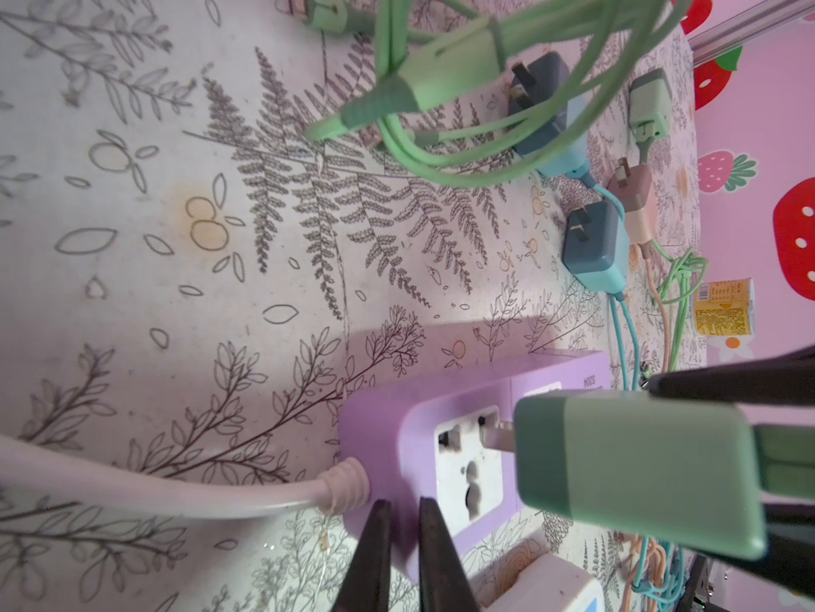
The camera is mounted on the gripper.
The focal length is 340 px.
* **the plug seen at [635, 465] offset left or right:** Right by 1.9 inches.
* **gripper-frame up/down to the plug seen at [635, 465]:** Up by 1.2 inches.
